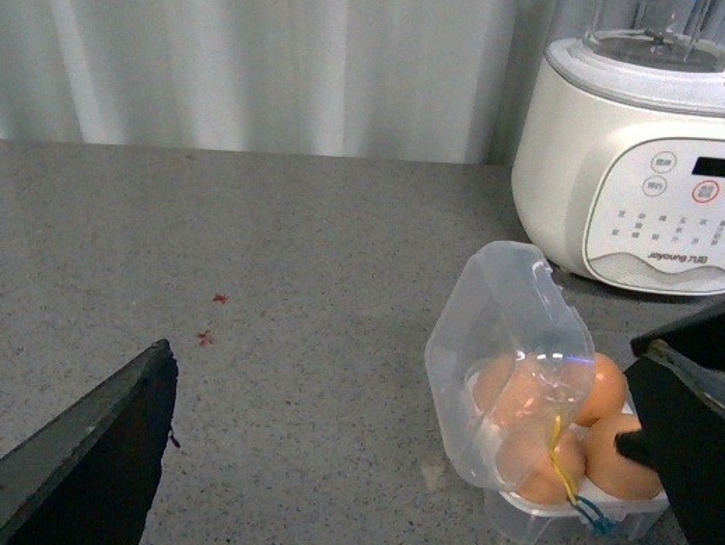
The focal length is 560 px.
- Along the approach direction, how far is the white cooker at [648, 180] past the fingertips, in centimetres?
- Approx. 29 cm.
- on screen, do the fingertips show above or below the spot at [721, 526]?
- Above.
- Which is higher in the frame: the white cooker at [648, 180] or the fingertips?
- The white cooker at [648, 180].
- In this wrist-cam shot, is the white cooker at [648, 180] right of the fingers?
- yep
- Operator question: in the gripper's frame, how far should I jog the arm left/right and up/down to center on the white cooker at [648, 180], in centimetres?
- Right: 21 cm, down: 9 cm.
